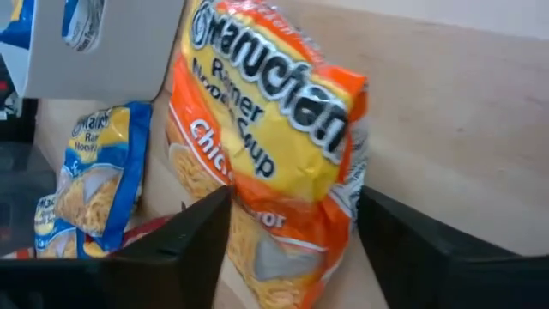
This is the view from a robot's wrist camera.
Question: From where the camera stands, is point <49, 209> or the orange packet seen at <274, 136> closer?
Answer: orange packet seen at <274, 136>

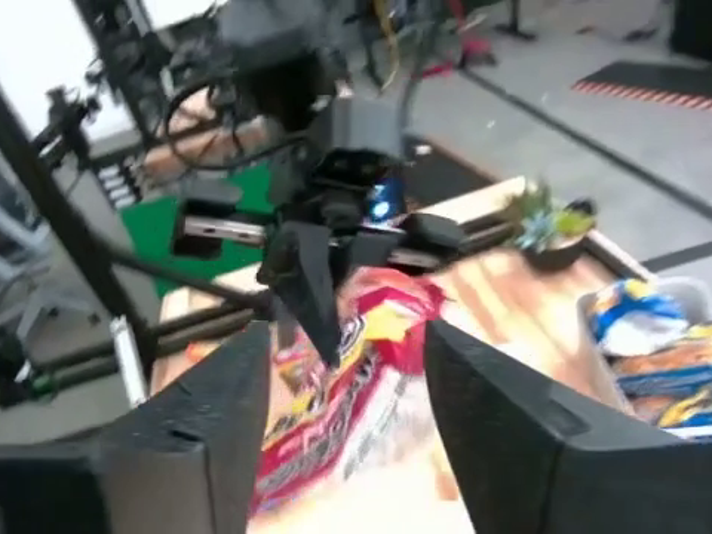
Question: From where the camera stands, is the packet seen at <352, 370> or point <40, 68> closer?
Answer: packet seen at <352, 370>

